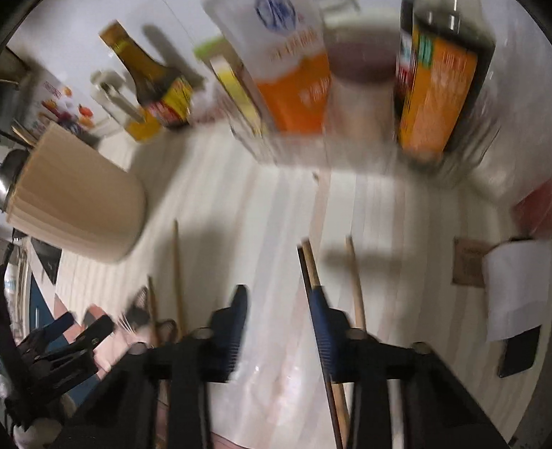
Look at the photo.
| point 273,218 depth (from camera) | 24.6 cm. |
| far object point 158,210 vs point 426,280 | Point 158,210. |
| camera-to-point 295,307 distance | 20.8 cm. |
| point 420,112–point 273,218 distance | 18.8 cm. |
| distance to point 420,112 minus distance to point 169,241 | -12.7 cm. |
